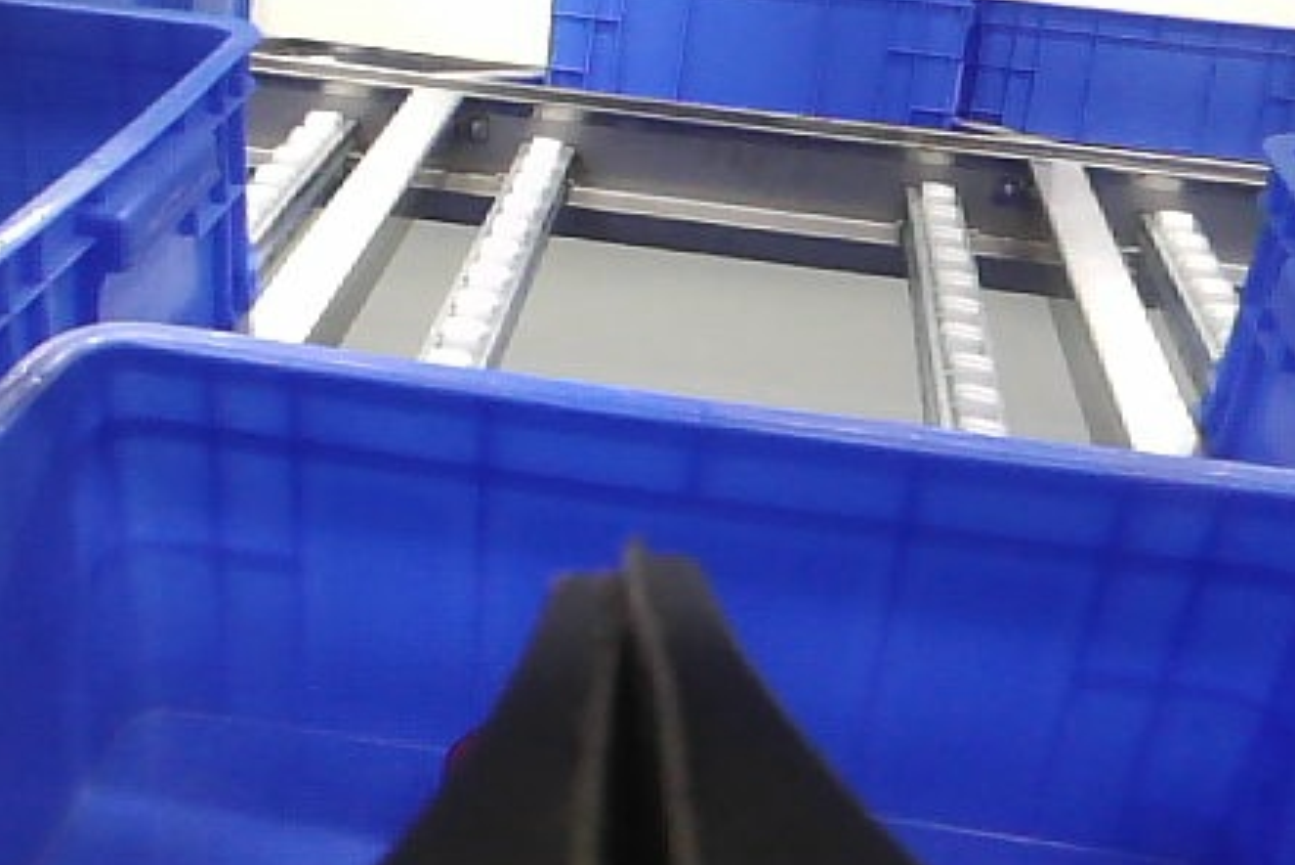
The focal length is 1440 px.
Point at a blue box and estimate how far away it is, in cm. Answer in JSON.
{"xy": [24, 165], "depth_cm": 82.4}
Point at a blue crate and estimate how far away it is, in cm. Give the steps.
Position in the image: (660, 21)
Opposite edges: (554, 10), (962, 53)
Size in pixels = √((962 − 554)² + (53 − 10)²) = 410 px
True size ≈ 42.0 cm
Depth = focal length × true size / size in pixels = 1440 × 42.0 / 410 = 147.5 cm
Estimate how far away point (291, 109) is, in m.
1.143
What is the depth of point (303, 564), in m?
0.506
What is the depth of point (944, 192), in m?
1.106
